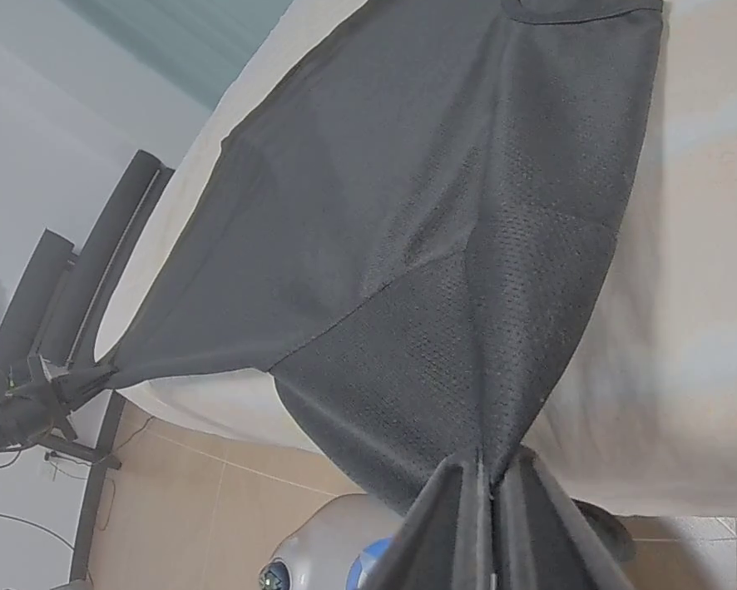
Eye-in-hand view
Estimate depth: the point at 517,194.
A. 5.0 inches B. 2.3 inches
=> A
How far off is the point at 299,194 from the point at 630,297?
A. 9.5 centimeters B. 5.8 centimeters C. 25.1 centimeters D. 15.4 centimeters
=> C
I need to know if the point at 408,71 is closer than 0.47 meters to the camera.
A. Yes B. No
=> A
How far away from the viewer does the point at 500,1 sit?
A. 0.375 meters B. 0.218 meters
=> B
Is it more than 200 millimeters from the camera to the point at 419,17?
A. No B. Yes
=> B
